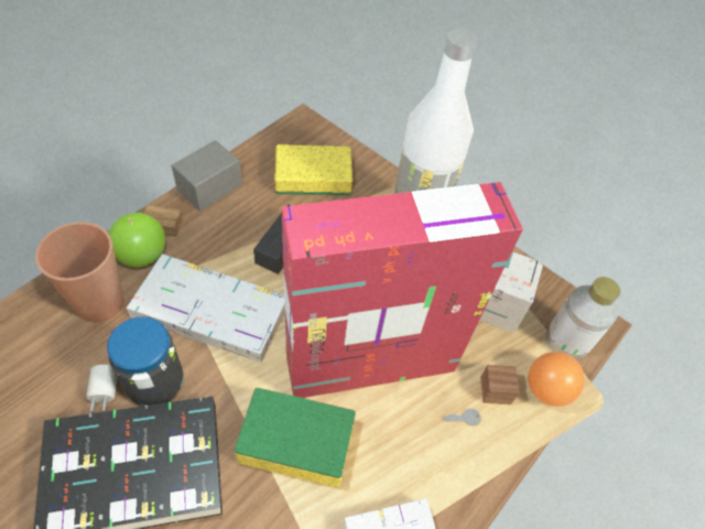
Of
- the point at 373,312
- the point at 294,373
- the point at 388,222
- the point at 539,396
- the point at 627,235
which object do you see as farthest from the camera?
the point at 627,235

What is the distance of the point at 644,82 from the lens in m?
2.247

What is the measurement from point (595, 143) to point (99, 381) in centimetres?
181.8

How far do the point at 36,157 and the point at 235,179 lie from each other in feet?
4.088

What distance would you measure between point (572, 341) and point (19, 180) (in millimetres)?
1631

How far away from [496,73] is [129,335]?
6.275 ft

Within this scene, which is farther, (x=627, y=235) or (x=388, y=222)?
(x=627, y=235)

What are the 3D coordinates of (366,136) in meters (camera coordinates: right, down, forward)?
(0.044, -0.413, 1.972)

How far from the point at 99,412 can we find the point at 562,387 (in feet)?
1.629

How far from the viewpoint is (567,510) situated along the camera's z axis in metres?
1.335

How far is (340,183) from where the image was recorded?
860 mm

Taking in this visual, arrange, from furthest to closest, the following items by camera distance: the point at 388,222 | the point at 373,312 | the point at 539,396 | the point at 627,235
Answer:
the point at 627,235 → the point at 539,396 → the point at 373,312 → the point at 388,222

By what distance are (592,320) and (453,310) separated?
7.42 inches

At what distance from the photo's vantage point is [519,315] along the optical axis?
0.737m

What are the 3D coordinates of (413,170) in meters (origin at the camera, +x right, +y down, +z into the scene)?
(0.072, -0.111, 0.725)

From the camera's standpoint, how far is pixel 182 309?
0.727m

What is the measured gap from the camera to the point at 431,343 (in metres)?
0.652

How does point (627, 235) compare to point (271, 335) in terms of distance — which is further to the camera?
point (627, 235)

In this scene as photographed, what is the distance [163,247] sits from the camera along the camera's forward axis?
773mm

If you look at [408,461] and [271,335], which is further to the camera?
[271,335]

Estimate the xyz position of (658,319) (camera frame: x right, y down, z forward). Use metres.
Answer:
(0.820, 0.146, 1.645)

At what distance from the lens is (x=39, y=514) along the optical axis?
58.3 cm

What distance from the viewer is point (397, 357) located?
0.663 m
